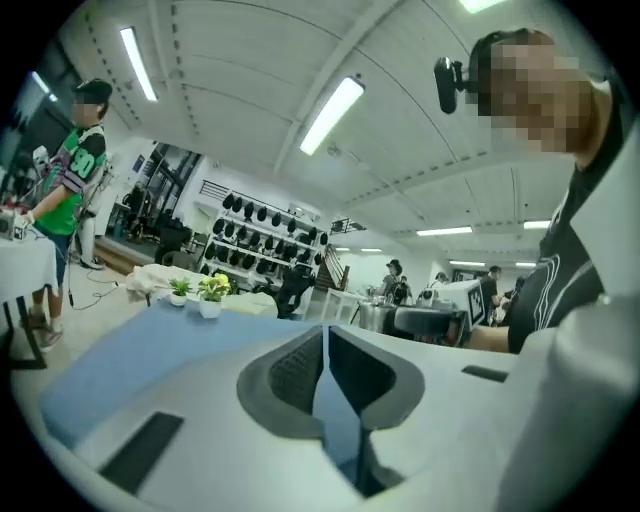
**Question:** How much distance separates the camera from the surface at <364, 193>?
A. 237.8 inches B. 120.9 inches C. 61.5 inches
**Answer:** B. 120.9 inches

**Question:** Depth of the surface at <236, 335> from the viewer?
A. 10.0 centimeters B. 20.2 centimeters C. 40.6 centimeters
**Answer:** C. 40.6 centimeters

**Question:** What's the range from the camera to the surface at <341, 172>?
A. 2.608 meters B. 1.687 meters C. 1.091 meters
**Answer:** A. 2.608 meters

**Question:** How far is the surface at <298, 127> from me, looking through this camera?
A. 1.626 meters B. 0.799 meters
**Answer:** A. 1.626 meters

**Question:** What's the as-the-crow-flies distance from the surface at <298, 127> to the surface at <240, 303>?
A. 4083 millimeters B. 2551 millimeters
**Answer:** B. 2551 millimeters

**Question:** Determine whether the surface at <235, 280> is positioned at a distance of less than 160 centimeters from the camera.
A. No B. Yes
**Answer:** A. No

